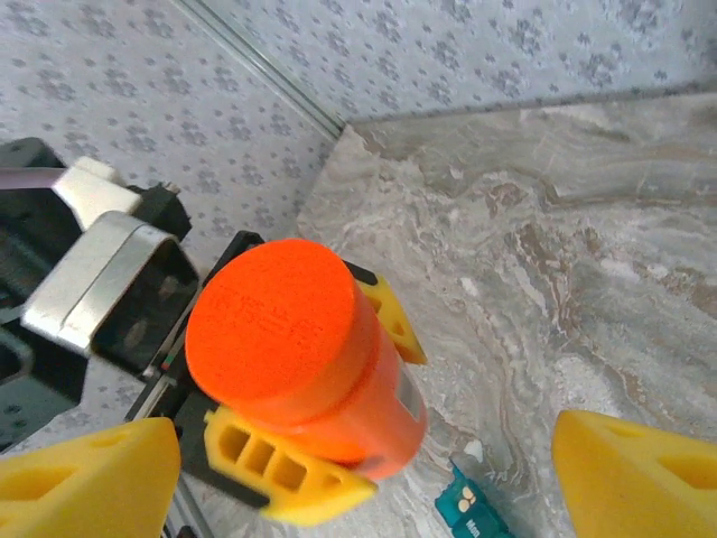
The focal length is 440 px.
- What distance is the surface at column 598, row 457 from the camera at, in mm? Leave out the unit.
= 77
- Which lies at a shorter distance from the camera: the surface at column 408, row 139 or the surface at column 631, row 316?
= surface at column 631, row 316
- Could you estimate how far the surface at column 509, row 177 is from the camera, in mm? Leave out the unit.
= 542
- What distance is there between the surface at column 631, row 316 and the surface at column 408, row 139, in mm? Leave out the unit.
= 451
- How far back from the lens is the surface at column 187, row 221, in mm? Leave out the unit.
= 161
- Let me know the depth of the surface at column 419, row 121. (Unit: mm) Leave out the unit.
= 721
